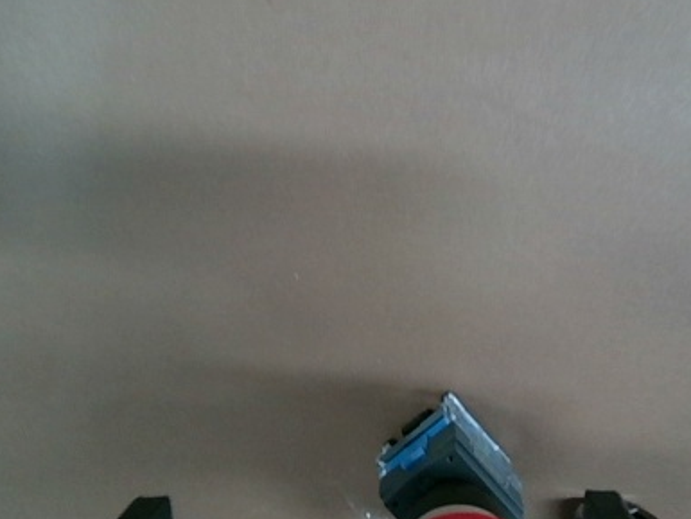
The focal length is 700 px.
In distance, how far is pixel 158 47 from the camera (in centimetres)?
21.6

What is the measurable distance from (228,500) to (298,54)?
14.7 cm

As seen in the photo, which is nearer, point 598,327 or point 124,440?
point 598,327

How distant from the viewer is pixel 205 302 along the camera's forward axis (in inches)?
9.00

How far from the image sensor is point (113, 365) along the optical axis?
0.236 m

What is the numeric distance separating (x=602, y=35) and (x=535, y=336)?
0.315 feet

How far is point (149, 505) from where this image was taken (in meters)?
0.149

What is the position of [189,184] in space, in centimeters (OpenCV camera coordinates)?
(-4.8, -2.3, 22.2)

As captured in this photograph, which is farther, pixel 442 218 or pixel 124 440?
pixel 124 440

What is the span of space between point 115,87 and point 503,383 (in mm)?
153

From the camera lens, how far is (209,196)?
0.730ft

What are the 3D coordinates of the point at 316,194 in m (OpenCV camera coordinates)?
(-0.008, -0.020, 0.219)

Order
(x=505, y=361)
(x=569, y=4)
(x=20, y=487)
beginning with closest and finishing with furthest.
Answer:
1. (x=569, y=4)
2. (x=505, y=361)
3. (x=20, y=487)

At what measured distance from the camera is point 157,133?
221mm

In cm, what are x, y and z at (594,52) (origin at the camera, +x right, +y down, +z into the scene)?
(7.5, -6.3, 20.2)

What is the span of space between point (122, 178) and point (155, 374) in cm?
6.4

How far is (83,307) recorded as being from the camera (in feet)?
0.765

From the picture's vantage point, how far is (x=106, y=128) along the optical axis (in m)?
0.222

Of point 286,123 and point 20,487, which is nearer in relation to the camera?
point 286,123

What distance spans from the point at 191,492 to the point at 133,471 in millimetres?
20

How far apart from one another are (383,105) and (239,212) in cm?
5.6

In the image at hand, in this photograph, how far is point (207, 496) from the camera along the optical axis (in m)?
0.241

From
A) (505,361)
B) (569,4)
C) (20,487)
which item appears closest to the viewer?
(569,4)
